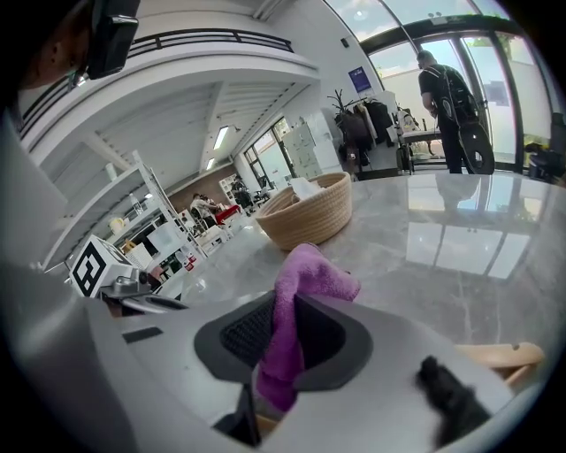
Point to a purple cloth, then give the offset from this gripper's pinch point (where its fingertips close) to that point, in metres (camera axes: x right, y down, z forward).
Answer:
(309, 270), offset (0.026, -0.017, 0.001)

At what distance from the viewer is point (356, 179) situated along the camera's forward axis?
2.308 meters

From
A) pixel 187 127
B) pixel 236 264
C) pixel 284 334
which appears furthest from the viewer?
pixel 187 127

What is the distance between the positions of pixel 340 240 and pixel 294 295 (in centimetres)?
17.3

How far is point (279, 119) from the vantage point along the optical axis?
11.299 ft

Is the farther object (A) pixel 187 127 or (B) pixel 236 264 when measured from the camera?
(A) pixel 187 127

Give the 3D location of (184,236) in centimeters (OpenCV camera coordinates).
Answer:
(-98.7, 9.2, 111.6)

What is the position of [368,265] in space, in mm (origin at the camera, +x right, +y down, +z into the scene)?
(113, 53, 163)

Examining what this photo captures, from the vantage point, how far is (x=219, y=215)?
3.382 metres

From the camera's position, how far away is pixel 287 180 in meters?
4.491

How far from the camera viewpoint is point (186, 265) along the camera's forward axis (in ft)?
3.904

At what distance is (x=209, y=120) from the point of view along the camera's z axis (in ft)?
7.038

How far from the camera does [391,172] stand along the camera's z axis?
6.852 feet

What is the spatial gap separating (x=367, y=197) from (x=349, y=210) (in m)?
0.116

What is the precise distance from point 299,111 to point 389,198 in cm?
370.3

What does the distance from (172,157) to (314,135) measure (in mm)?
3705

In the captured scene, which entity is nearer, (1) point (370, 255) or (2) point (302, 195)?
(1) point (370, 255)

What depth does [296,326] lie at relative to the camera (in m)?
0.089
